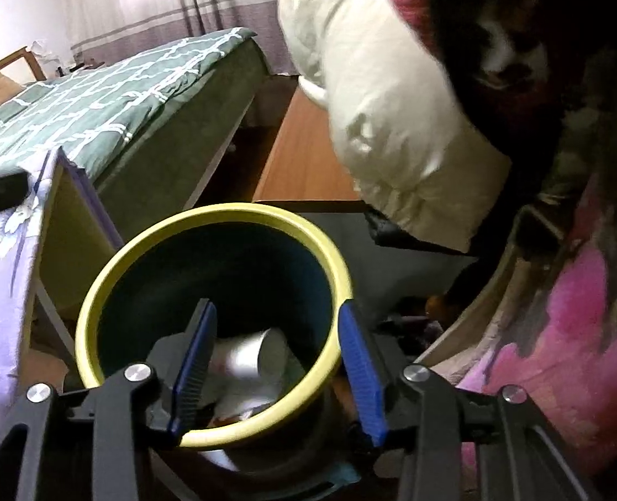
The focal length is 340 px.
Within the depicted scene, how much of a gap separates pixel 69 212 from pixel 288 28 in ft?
1.533

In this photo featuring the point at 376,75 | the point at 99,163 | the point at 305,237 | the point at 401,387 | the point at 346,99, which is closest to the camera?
the point at 401,387

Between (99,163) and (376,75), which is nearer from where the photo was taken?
(376,75)

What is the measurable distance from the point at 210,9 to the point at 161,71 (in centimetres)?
151.8

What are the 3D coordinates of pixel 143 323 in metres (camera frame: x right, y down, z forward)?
(-0.170, 0.079, 0.319)

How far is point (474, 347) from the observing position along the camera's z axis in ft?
0.585

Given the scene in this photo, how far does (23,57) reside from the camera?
177.9 cm

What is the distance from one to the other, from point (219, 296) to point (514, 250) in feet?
1.046

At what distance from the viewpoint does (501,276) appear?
5.91 inches

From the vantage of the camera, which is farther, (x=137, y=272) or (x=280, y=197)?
(x=280, y=197)

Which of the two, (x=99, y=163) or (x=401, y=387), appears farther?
(x=99, y=163)

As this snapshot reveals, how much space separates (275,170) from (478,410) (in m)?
0.567

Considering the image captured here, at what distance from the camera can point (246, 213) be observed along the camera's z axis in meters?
0.323

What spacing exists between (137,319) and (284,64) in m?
2.675

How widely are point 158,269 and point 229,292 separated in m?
0.088

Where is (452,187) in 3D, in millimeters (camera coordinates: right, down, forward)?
(61, -26, 133)

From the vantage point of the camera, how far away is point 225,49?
1434 mm

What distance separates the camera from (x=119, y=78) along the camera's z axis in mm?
1379

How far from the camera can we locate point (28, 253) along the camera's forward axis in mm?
236

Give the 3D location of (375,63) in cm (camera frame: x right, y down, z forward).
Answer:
(3.0, -7.7, 12.5)

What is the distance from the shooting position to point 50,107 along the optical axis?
54.45 inches

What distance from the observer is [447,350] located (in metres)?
0.201

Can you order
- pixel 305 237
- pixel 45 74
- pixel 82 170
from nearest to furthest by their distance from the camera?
pixel 305 237, pixel 82 170, pixel 45 74
